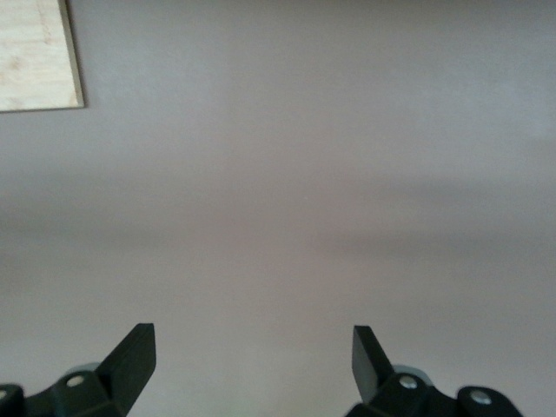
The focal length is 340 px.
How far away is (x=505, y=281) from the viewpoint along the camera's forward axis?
1.880 feet

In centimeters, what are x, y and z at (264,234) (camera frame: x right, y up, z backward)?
(-2.6, -4.1, -56.3)

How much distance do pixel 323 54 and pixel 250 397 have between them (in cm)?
62.7

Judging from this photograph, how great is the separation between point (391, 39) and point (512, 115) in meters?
0.218

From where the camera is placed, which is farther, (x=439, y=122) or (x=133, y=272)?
(x=133, y=272)

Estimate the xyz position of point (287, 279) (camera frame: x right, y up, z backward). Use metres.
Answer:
(0.012, -0.120, -0.583)

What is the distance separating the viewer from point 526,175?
20.65 inches

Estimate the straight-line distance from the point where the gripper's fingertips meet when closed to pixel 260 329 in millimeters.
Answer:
475

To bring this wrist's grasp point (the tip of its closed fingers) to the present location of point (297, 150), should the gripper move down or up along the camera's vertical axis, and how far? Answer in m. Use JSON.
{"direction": "up", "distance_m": 0.152}

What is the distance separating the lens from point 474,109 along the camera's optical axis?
1.644 feet

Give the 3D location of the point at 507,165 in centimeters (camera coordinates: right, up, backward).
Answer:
(35.6, 6.9, -52.1)

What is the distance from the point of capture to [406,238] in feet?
1.829

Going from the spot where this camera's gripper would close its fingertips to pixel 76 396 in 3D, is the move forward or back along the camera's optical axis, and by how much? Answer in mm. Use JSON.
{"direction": "back", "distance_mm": 66}

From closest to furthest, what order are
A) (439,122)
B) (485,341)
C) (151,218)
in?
(439,122), (151,218), (485,341)

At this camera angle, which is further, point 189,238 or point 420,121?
point 189,238

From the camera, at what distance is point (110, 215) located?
0.562 m

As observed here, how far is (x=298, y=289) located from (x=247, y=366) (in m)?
0.188

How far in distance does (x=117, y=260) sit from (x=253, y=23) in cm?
44.4

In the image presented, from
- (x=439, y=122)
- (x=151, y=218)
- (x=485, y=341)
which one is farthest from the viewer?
(x=485, y=341)

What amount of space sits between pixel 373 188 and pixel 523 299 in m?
0.336

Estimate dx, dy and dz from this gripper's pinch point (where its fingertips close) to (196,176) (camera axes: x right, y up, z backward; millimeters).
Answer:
(-123, 113, -377)

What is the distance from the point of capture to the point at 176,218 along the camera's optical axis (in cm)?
56.0

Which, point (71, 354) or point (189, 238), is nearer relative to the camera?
point (189, 238)

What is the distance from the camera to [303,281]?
58.3 cm

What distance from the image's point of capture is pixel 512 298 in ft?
1.904

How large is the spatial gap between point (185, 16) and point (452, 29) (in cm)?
38.1

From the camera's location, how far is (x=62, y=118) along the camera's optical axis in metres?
0.521
